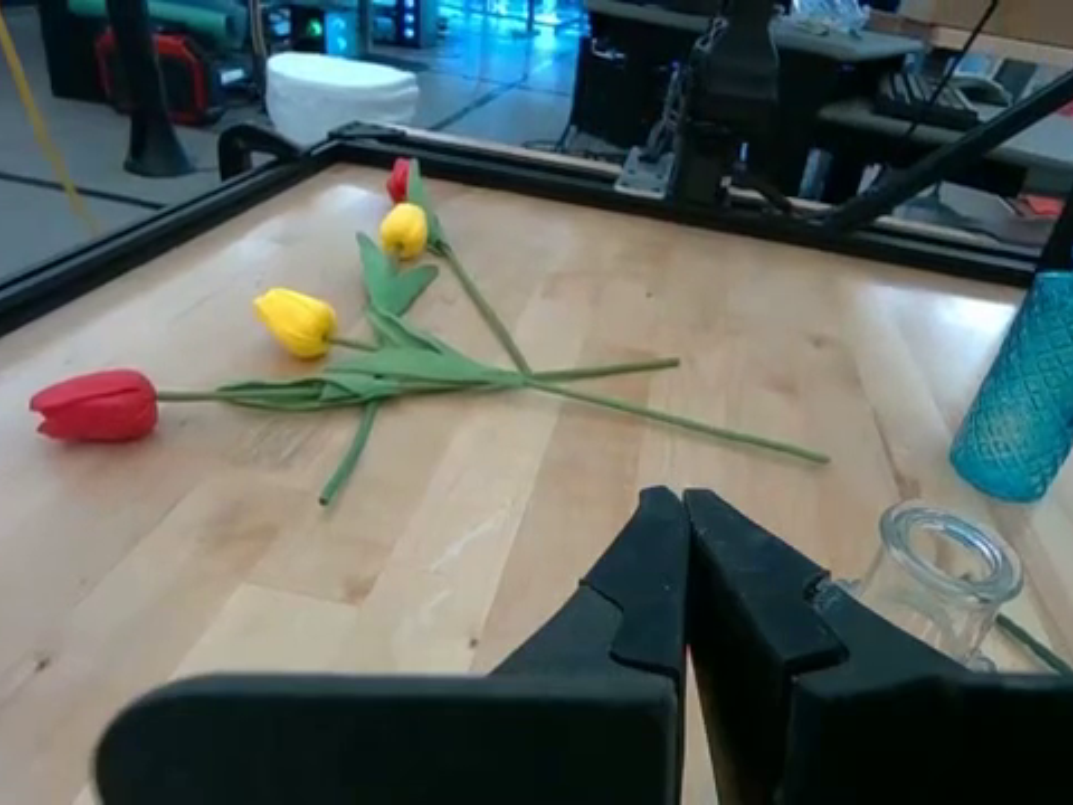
* **the red tulip near (97, 405) real width (inches):** 1.1
* **depth of the red tulip near (97, 405) (inches):** 12.3
* **breadth of the yellow tulip near (300, 316) (inches):** 1.6
